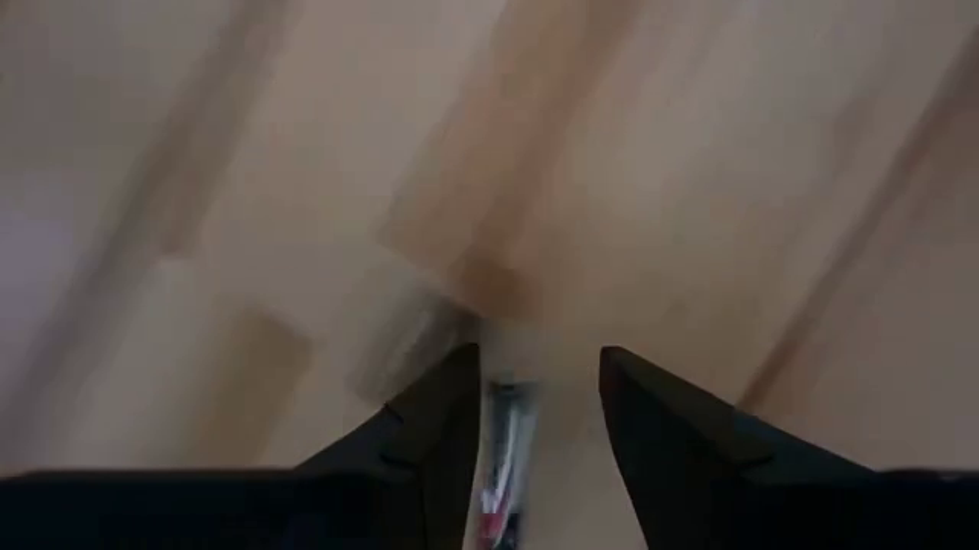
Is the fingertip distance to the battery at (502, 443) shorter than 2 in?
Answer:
Yes
